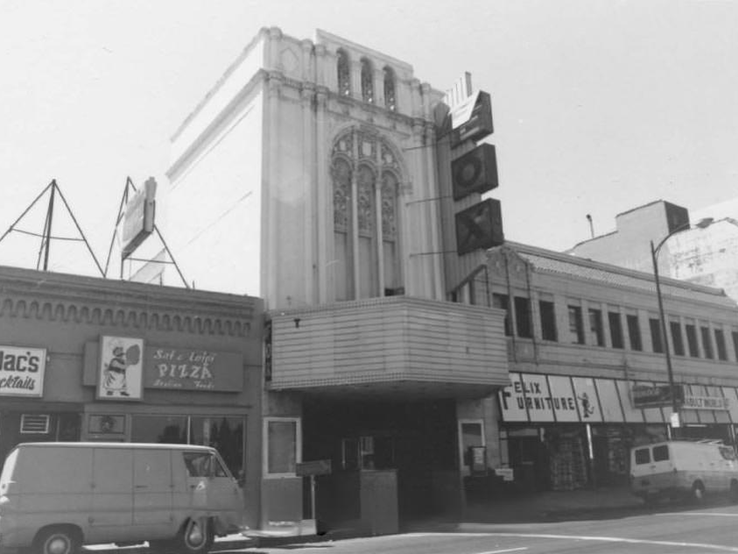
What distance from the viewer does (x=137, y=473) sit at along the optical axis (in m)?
15.3

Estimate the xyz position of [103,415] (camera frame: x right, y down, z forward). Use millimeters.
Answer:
(-7558, 3952, 20302)

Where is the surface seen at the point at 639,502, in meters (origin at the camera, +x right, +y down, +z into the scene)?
(10.18, 8.49, 27.12)

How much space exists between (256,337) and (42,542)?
412 inches

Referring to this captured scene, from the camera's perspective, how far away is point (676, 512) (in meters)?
22.4

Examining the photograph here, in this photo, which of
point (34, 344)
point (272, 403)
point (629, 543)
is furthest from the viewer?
point (272, 403)

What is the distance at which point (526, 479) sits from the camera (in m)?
27.8

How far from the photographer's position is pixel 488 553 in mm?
13338

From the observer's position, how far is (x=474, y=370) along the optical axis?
23426mm

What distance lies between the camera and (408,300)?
22.3 meters

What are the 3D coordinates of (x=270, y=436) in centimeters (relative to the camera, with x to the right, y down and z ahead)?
(-315, 512, 2293)

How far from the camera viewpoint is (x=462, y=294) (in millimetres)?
28618

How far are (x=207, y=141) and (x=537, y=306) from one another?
16.1m

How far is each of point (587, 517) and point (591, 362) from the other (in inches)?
489

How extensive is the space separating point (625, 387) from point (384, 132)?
17.3 m

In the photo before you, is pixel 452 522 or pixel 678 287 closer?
pixel 452 522

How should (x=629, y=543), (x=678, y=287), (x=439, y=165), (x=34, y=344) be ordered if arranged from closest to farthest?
(x=629, y=543) → (x=34, y=344) → (x=439, y=165) → (x=678, y=287)

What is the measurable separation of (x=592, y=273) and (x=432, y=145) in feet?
40.4

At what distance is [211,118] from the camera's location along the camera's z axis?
1145 inches

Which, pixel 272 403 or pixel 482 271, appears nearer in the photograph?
pixel 272 403

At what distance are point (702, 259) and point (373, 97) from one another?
2815 centimetres

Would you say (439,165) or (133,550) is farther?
(439,165)

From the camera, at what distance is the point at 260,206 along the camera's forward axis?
24.6 meters
